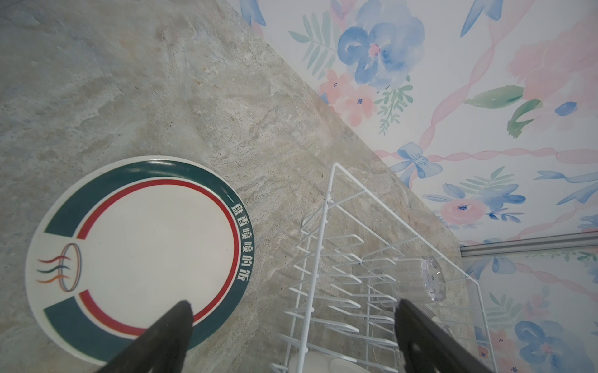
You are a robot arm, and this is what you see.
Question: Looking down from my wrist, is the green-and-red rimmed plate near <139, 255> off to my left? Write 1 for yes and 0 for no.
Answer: 1

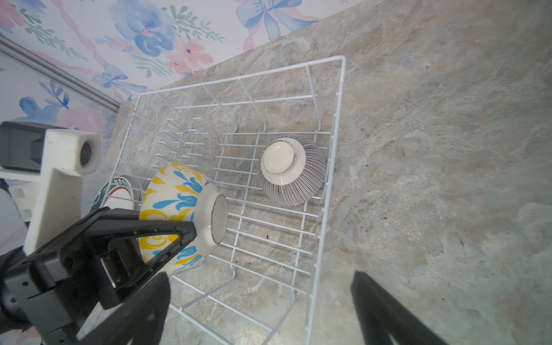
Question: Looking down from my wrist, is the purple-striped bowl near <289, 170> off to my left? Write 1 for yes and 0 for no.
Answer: 0

